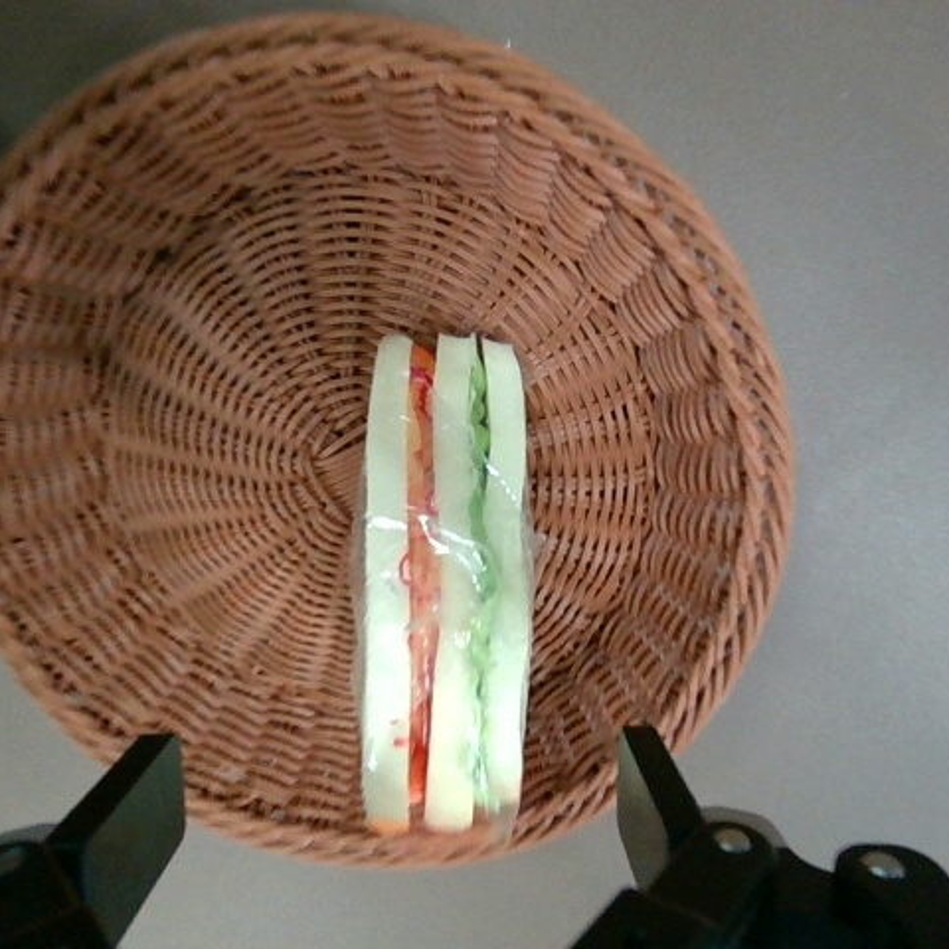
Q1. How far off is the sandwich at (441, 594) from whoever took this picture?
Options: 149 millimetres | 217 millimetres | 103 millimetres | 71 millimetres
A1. 217 millimetres

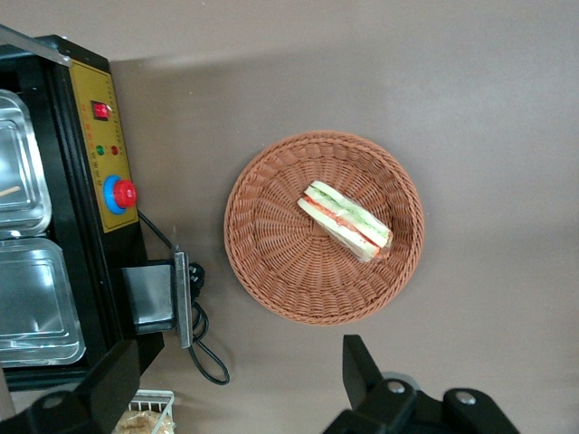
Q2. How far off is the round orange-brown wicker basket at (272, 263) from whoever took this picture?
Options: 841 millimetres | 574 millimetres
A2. 574 millimetres

